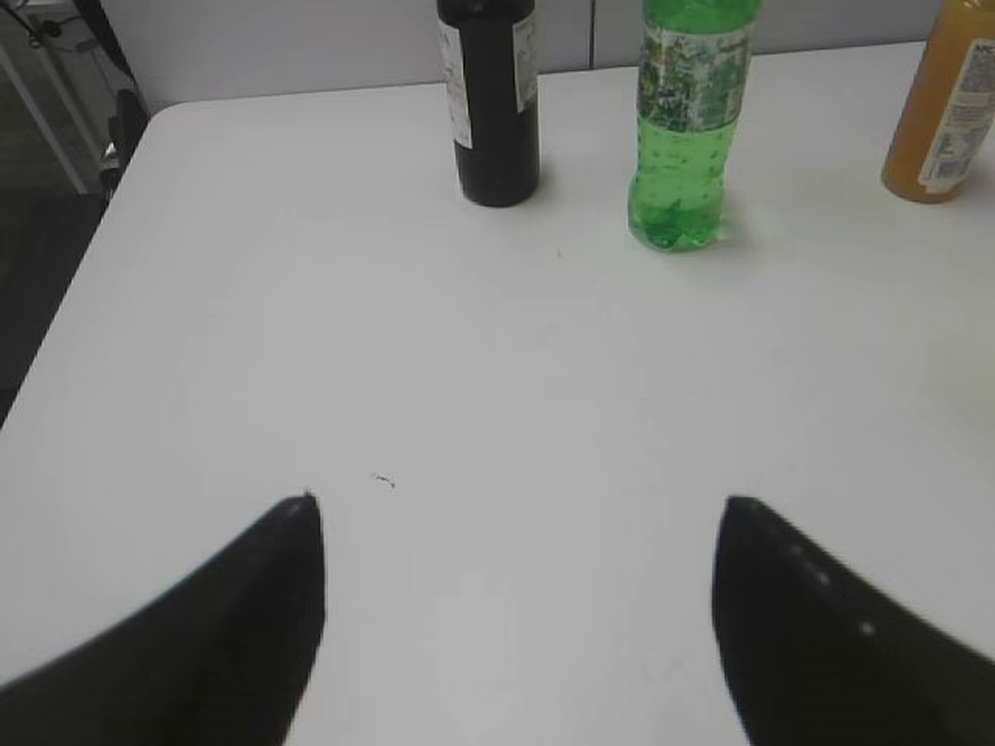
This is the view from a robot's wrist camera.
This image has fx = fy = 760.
in-hand camera vertical offset from the gripper's centerline to the green bottle near 695,39 - 8 centimetres up.
in-hand camera vertical offset from the gripper's centerline to the wine bottle near 488,34 - 9 centimetres up.
the green bottle near 695,39 horizontal side vs hand - Right.
fingertip plane to the green bottle near 695,39 - 31 centimetres.
depth at the wine bottle near 488,34 - 44 centimetres.
the wine bottle near 488,34 left/right of gripper - Left.
